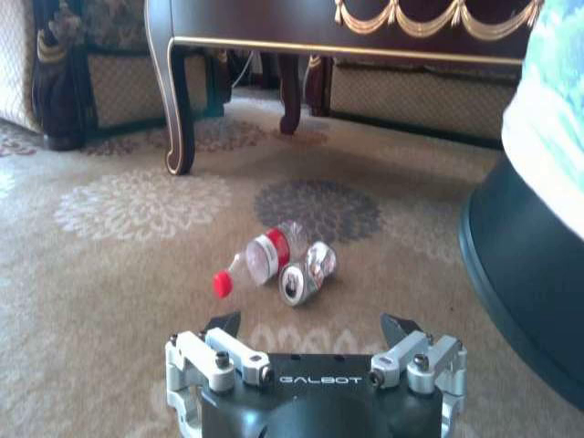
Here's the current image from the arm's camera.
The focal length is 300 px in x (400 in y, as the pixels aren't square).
What's the depth to the carpet at (119, 274), in inches? -> Approximately 21.9 in
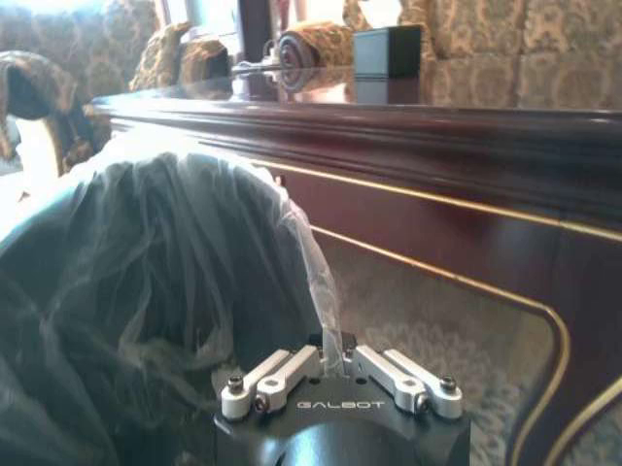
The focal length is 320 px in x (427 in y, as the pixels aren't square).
What's the depth to the trash bin at (146, 292), in inches? -> Approximately 9.1 in
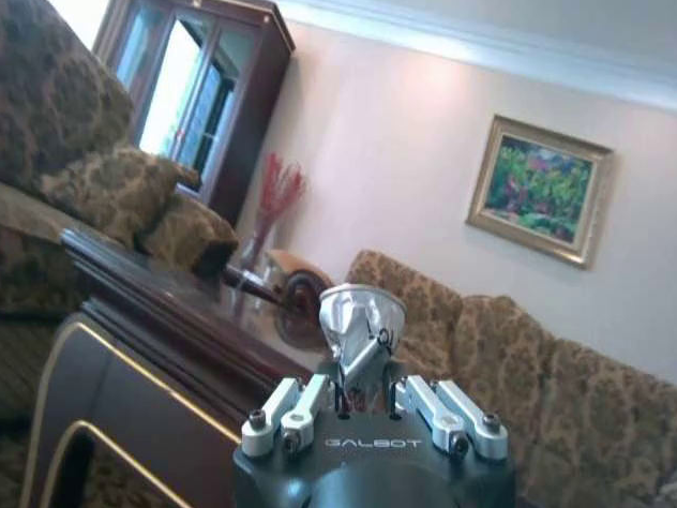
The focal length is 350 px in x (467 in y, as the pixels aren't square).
What's the depth to the spot at pixel (258, 132), in inches? -> Approximately 117.2 in
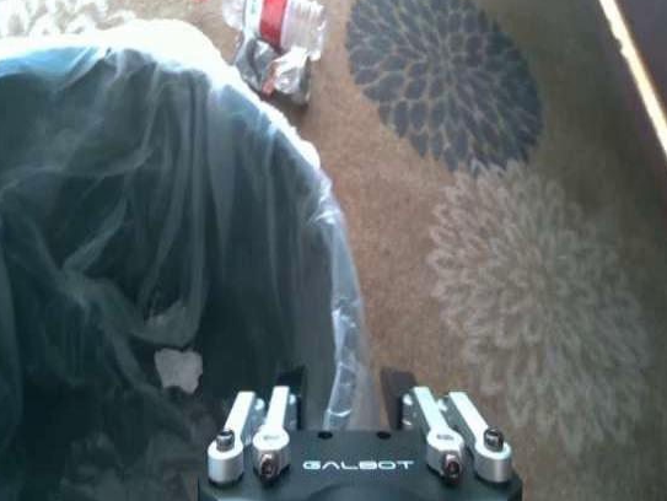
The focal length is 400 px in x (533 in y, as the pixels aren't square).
What's the depth to the spot at pixel (107, 475), in inches? -> Approximately 12.9 in
